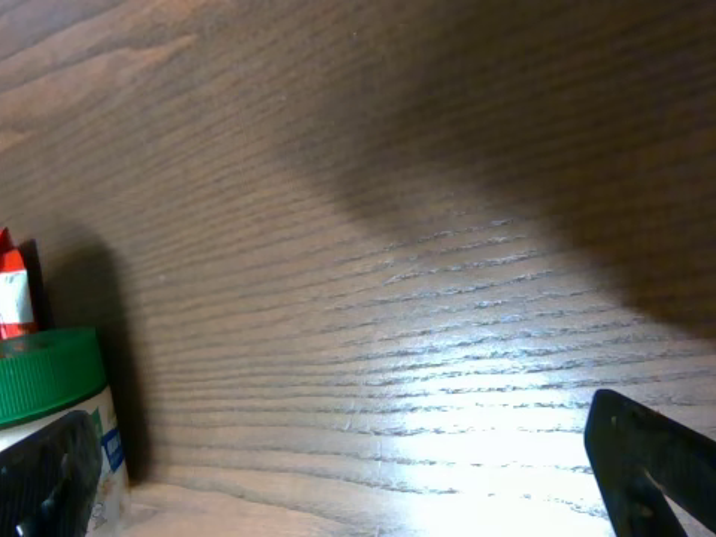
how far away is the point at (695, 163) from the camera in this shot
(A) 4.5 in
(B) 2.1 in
(A) 4.5 in

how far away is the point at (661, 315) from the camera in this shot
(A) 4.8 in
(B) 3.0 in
(A) 4.8 in

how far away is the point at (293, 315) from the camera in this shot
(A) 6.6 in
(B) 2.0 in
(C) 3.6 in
(A) 6.6 in

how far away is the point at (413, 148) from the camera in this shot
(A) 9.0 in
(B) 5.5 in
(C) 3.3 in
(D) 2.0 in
(B) 5.5 in

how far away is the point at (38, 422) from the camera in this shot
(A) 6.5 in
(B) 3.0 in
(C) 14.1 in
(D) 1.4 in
(A) 6.5 in

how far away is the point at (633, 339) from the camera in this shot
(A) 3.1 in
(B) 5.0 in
(B) 5.0 in

